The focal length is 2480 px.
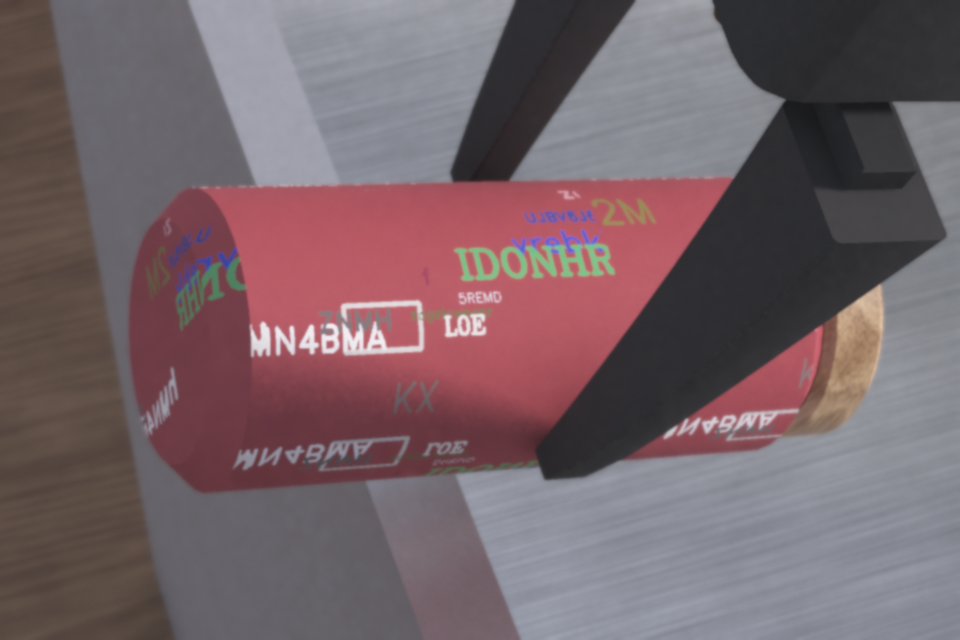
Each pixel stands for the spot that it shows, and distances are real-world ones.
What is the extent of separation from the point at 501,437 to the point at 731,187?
0.094 meters

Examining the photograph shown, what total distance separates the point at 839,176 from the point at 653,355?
0.222 ft

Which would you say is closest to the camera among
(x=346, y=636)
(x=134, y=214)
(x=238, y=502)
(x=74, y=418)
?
(x=346, y=636)

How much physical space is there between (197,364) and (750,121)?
1.238ft

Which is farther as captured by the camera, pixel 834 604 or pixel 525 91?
pixel 834 604

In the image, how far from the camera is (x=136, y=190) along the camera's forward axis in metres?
0.974

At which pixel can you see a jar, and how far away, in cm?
(431,328), 48.0 cm

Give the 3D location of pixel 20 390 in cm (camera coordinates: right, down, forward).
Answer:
(-31.0, 4.8, 167.4)

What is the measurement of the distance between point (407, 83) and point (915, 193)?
43.2 centimetres

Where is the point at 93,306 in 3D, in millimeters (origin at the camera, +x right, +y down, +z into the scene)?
(-268, -9, 1718)

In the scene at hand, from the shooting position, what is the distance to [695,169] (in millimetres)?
802

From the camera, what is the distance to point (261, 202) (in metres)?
0.481

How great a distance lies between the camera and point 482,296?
48.6 cm

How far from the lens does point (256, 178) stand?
24.39 inches

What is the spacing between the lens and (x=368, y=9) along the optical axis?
2.771ft

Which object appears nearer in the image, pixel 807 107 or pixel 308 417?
pixel 807 107

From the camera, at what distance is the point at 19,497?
1622 millimetres

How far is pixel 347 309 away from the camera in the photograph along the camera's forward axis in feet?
1.551
